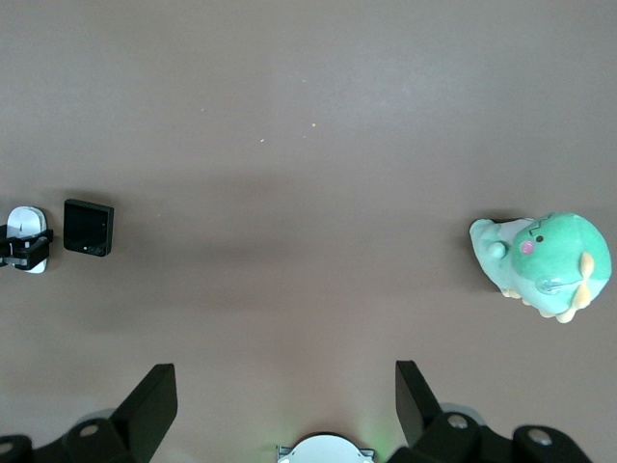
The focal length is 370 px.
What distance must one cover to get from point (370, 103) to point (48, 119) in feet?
1.60

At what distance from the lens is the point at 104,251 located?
60.1 cm

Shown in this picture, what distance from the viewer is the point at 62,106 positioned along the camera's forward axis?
55.6cm

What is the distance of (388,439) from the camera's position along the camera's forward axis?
70.7 centimetres

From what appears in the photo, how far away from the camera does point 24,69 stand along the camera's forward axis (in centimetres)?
54.4

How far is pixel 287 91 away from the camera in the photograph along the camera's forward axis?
542 millimetres

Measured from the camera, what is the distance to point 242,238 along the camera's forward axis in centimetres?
60.5

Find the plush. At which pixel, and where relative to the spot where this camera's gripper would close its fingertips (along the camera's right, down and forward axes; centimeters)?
(545, 265), offset (28.4, -2.2, 26.8)

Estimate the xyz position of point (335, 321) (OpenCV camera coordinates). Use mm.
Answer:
(42, 152, 641)

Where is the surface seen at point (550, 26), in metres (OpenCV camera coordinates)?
(0.331, -0.284, 0.509)

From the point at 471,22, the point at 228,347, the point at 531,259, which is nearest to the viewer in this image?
the point at 531,259

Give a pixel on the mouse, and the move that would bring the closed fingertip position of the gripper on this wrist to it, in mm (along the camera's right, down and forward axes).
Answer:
(25, 219), offset (-441, -81, 421)

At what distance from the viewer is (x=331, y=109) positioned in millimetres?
547

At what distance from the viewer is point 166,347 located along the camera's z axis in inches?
26.17

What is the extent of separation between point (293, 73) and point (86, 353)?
607 millimetres

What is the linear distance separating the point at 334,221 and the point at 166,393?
1.535 ft

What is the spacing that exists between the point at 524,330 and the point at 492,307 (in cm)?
7.6

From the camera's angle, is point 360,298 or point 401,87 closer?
point 401,87

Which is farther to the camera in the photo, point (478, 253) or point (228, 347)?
point (228, 347)
